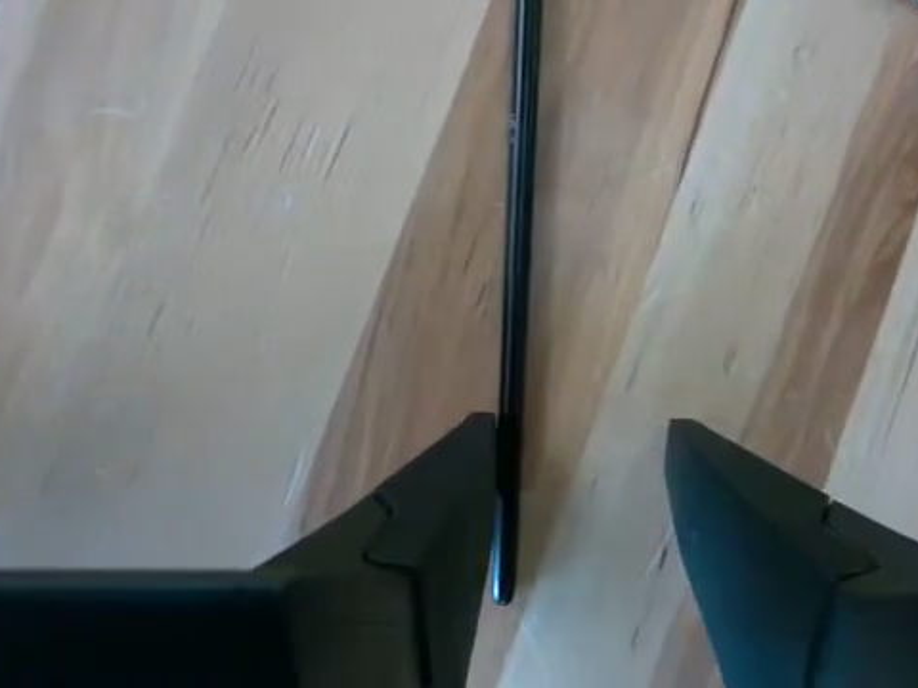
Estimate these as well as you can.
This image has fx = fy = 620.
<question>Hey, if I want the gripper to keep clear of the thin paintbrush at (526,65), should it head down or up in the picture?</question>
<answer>down</answer>
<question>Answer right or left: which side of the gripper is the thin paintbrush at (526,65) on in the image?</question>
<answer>left</answer>
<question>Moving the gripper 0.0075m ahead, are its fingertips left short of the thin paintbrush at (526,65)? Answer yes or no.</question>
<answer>Yes</answer>
